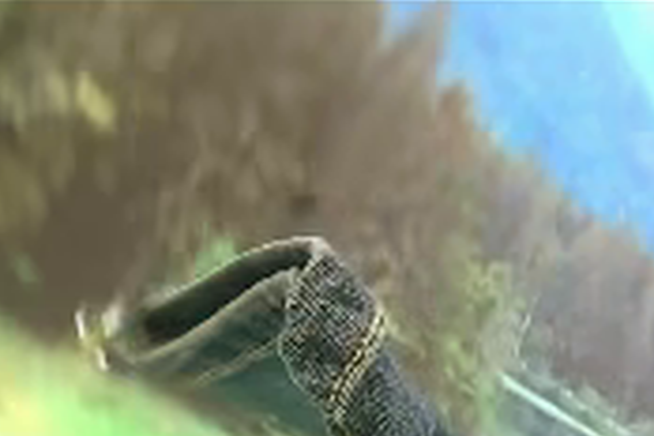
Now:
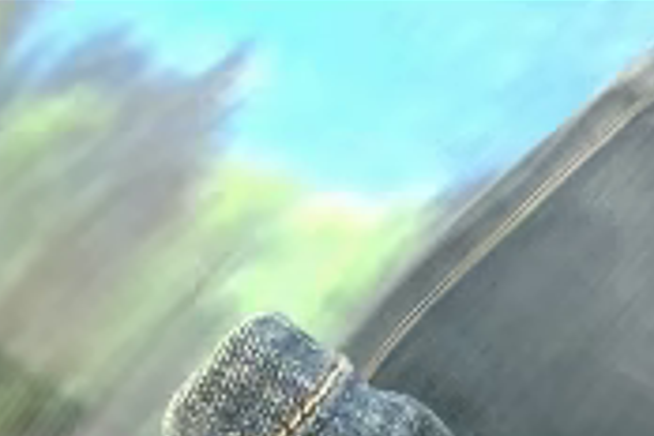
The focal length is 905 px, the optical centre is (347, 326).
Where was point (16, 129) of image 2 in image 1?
out of view
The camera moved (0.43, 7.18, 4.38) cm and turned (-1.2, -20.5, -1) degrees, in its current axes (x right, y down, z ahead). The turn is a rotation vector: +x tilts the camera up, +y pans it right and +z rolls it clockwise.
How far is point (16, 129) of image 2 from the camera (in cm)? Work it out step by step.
Same point in image 1: out of view, so can't triangulate
Depth ≈ 36.3 cm
